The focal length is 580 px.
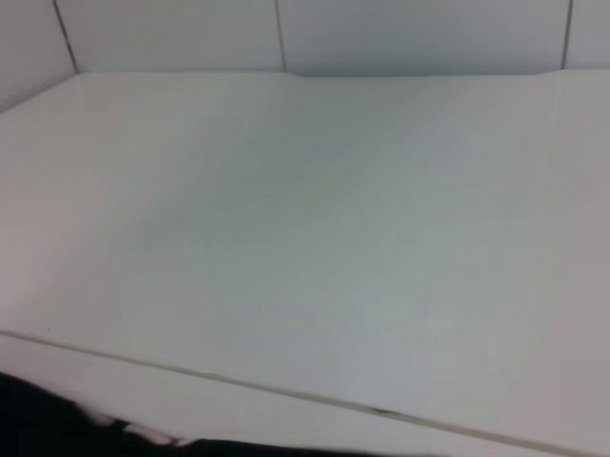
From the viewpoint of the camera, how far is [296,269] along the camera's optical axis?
0.466 metres

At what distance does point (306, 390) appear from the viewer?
1.169 feet

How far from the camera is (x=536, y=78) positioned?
30.72 inches

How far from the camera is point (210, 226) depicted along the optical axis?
1.773ft

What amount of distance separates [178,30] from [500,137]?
55.8cm

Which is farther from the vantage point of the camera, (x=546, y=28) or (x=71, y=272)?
(x=546, y=28)

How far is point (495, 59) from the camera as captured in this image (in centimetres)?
79.8

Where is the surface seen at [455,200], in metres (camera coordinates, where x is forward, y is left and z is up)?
(0.532, -0.133, 0.027)

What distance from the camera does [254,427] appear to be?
33.7cm

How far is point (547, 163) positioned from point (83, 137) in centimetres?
57.5

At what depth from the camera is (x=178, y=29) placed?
0.933m

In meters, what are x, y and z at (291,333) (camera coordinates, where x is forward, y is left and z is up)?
(0.402, 0.014, -0.072)

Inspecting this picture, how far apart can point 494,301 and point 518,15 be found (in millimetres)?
502

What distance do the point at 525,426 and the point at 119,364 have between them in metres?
0.259

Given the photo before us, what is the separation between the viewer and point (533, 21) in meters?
0.758

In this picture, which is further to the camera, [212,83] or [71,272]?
[212,83]

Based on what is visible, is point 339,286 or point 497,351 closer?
point 497,351

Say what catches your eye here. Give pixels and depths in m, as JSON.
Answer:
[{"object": "pale tiled wall", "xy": [286, 32], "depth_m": 0.875}, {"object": "shirt", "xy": [39, 420], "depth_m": 0.351}]
